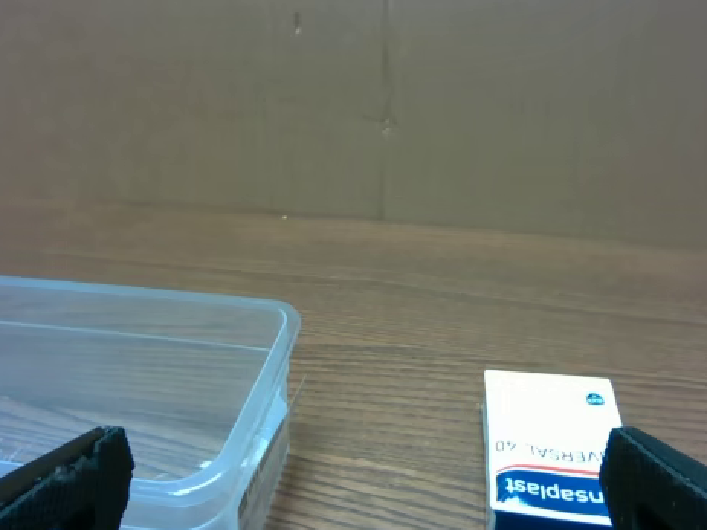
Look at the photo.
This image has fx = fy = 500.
What distance along the pointing axis separates the jaws from the container @ (22, 361), in cm? Roughly is fine. Format: JSON
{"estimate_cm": 22}
What distance along the pointing axis separates the jaws from the white Hansaplast box @ (552, 417), in cm? Roughly is fine. Format: JSON
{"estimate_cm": 16}
For the container @ (22, 361), what's the left/right correction for the gripper, in cm? Roughly is fine. Format: JSON Use signs: + is left.
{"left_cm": 25}
Is the white Hansaplast box @ (552, 417) positioned to the left or right of the gripper in this frame? Format: JSON
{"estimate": "right"}
